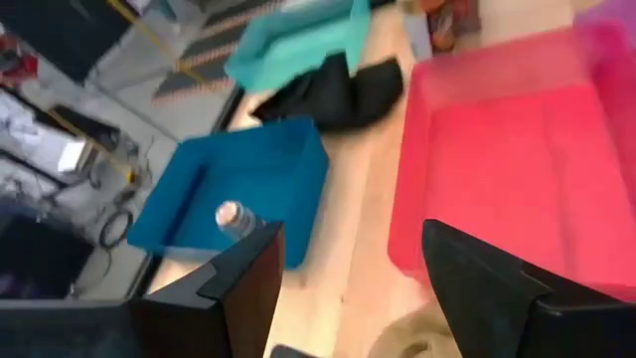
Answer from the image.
**Question:** To centre the beige cloth seen at (x=415, y=337) in the photo, should the beige cloth seen at (x=415, y=337) be slid left or right, as seen from the camera? Return JSON.
**Answer:** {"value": "left"}

**Question:** If the image were rotated 180 degrees, which side would the beige cloth seen at (x=415, y=337) be on, right or left? Return JSON.
**Answer:** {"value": "left"}

